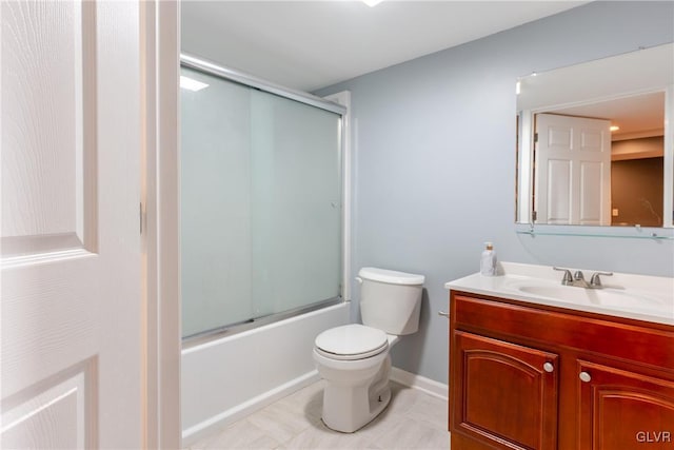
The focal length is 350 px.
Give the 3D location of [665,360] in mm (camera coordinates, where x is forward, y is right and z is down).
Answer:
(1158, 1092, 452)

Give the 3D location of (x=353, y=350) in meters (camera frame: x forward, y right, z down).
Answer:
(1.83, 0.09, 0.66)

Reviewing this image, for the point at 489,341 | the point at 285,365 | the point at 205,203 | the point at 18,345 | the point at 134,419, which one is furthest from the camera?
the point at 285,365

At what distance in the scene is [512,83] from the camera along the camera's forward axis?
1.92m

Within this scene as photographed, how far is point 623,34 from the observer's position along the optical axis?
5.28ft

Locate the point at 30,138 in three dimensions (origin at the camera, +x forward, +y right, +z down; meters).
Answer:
(0.46, -0.41, -0.12)

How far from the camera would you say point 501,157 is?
1971mm

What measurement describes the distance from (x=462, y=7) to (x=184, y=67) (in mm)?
1427

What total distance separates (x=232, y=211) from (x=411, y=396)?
1.61 m

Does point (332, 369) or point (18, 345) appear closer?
point (18, 345)

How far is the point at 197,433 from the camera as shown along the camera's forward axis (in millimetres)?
1789

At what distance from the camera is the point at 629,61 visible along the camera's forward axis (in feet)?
5.28

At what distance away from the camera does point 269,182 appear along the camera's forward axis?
224 centimetres

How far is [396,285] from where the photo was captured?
7.23 feet

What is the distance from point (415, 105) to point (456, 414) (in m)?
1.81

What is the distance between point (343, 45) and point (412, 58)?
0.48 meters

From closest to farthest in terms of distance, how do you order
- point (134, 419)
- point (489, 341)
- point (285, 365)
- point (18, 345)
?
point (18, 345)
point (134, 419)
point (489, 341)
point (285, 365)

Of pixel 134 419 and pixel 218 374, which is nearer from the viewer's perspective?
pixel 134 419

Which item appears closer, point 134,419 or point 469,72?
point 134,419

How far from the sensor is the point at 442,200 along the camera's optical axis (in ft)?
7.23

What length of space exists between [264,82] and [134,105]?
1613 millimetres

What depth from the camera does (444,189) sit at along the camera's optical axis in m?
2.19

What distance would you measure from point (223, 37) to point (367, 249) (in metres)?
1.66
